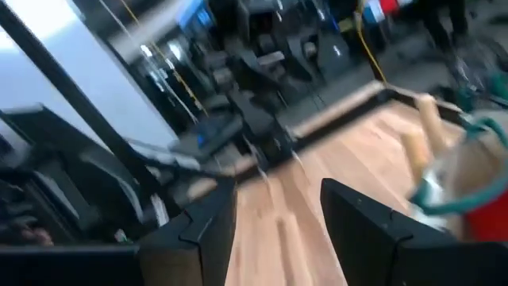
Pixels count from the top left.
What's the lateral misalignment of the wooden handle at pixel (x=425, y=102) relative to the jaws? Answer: 0.176 m to the right
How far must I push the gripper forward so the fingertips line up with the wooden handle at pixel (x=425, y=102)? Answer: ~0.188 m
